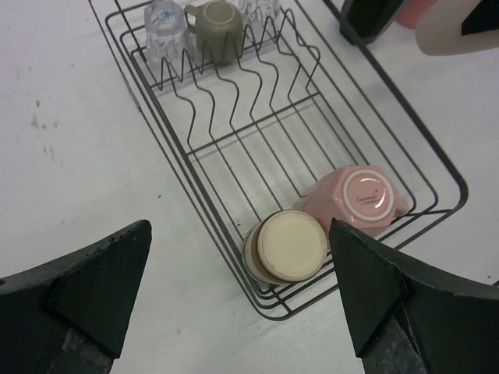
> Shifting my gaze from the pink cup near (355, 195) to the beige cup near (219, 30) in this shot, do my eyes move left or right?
Left.
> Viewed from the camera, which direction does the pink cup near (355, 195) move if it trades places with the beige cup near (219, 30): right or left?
Left.
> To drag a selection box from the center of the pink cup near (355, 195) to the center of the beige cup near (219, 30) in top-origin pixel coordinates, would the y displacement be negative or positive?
Negative.
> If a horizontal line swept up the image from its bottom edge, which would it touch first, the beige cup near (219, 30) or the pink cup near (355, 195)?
The pink cup.
